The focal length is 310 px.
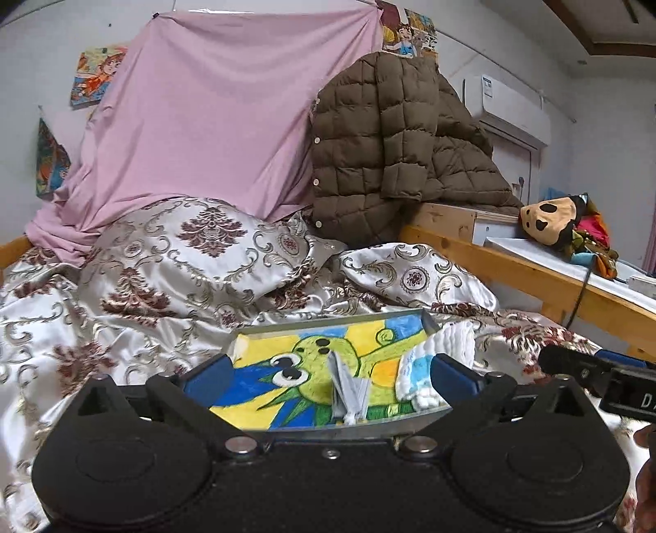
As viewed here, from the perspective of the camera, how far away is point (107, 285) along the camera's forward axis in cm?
54.8

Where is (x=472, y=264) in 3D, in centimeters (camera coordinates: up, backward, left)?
(4.0, -65.1, -31.9)

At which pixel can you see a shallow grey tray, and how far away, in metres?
(431, 321), 0.524 metres

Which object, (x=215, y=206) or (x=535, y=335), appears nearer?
(x=535, y=335)

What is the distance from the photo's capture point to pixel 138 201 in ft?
2.635

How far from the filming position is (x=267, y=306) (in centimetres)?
70.3

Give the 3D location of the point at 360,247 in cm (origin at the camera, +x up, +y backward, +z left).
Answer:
(10.4, -92.8, -8.4)

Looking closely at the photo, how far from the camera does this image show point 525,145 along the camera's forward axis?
166.8 cm

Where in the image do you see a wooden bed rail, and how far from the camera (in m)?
(513, 267), 0.543 m

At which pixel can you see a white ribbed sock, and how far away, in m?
(447, 343), 0.399 m

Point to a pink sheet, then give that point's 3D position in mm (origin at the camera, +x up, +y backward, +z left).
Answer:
(213, 119), at (621, -994, 455)

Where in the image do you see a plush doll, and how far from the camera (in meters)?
[554, 219], 0.579 meters

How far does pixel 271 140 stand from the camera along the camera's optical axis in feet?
3.645

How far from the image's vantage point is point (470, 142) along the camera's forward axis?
2.969ft

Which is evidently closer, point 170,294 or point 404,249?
point 170,294

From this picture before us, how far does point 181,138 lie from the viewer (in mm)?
955

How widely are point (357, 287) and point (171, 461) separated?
2.488 ft

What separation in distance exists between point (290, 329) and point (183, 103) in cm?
97.4

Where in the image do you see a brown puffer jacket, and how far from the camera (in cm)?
[386,135], 82.2 cm

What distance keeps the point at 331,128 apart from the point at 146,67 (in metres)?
0.801

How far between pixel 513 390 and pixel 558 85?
3119 mm

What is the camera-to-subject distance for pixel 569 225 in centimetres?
53.1

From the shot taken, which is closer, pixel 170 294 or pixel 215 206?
pixel 170 294
